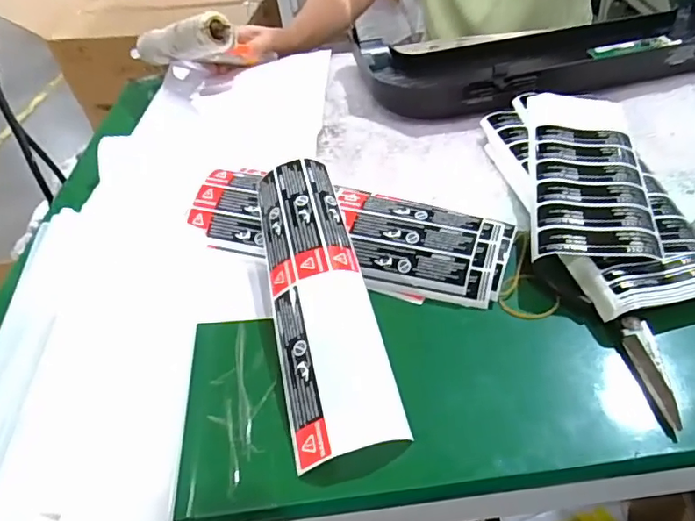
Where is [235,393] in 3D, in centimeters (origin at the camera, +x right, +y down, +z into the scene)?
(-7.1, 8.6, 36.3)

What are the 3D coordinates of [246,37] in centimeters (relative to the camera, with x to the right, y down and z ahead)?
(-13.1, -29.4, 72.2)

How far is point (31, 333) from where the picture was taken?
0.385m

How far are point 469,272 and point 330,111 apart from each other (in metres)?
0.289

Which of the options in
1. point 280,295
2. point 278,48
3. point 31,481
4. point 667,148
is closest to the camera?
point 31,481

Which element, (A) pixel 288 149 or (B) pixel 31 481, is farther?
(A) pixel 288 149

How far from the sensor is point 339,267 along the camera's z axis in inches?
15.17

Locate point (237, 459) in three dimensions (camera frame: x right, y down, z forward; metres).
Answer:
(-0.063, 0.116, 0.329)

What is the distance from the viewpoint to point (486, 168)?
0.485m

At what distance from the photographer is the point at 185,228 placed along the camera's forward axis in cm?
47.0

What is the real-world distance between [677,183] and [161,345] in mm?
437

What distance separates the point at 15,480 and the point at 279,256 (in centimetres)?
19.6

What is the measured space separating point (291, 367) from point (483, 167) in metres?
0.261

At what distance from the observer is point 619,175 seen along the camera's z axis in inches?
16.23

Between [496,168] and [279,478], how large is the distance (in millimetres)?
317

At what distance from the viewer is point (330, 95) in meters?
0.622

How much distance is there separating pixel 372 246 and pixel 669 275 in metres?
0.210

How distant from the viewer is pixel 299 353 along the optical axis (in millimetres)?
350

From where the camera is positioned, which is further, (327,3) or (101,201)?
(327,3)

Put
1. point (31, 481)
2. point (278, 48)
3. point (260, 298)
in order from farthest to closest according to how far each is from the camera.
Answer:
point (278, 48), point (260, 298), point (31, 481)

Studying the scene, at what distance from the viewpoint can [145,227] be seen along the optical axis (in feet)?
1.555

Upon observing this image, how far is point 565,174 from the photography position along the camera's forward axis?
16.70 inches

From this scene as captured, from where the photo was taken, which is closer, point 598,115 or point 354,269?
point 354,269
